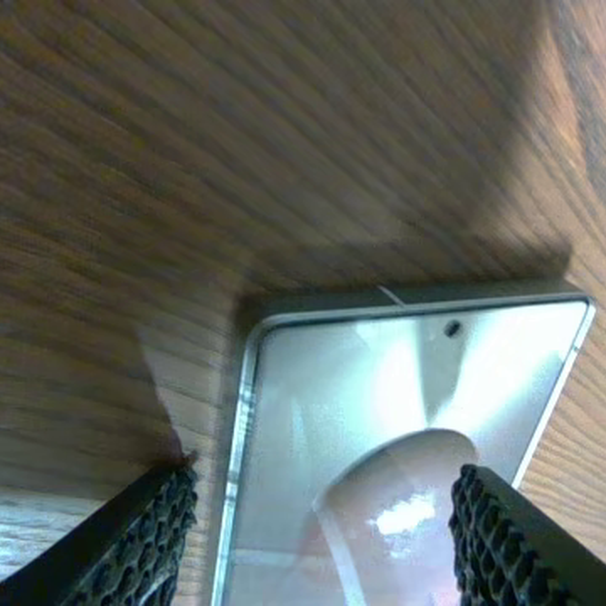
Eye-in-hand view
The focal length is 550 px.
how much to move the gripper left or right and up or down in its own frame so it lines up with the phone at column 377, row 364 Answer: To line the gripper up with the phone at column 377, row 364 in its own frame, it should move 0.011 m right and 0.020 m up.
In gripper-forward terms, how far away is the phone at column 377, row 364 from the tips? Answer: The phone at column 377, row 364 lies ahead of the gripper tips, along the gripper axis, by 0.011 m.
